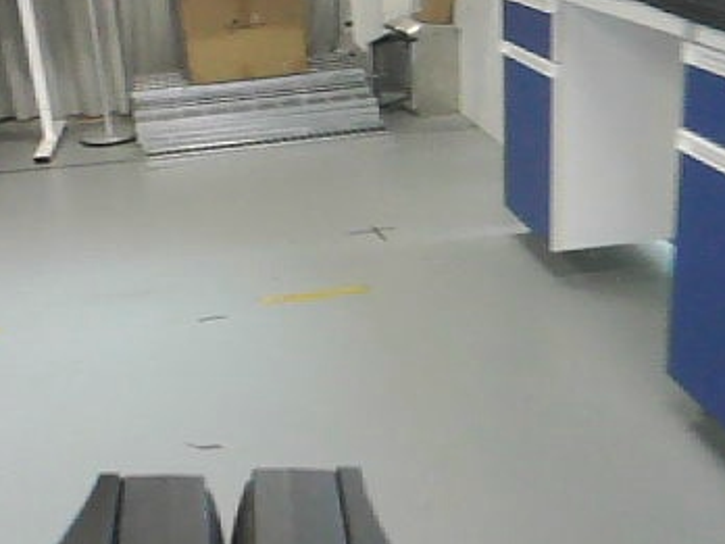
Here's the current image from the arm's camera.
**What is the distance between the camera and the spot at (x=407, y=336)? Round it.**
~234 centimetres.

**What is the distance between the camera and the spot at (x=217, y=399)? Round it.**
~211 centimetres.

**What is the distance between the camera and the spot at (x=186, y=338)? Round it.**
~239 centimetres.

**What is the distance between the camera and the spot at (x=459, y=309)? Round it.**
~247 centimetres.

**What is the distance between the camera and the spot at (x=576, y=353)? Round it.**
~222 centimetres.

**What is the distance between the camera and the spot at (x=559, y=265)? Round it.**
~267 centimetres.

